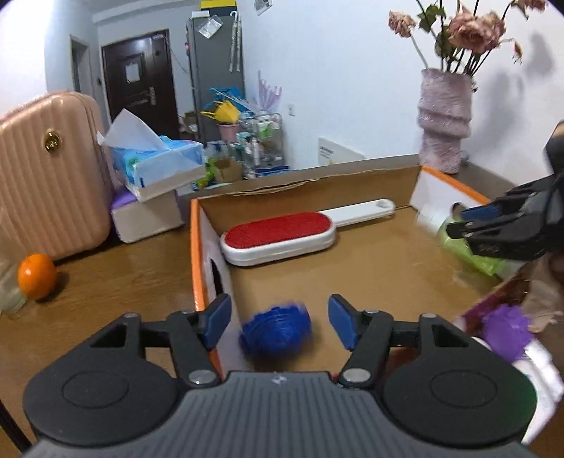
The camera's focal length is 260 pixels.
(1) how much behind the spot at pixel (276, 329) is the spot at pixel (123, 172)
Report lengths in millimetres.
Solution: 140 mm
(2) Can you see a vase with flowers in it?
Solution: Yes, at the top right.
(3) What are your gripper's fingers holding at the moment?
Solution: Nothing that can be seen.
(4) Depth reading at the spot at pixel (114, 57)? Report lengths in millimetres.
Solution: 2855 mm
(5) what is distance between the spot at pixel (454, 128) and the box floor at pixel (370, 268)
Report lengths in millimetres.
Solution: 415 mm
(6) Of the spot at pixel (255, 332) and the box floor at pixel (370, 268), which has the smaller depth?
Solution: the spot at pixel (255, 332)
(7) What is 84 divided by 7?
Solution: 84 divided by 7 is 12.
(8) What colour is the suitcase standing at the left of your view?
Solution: The suitcase is a pinkish beige.
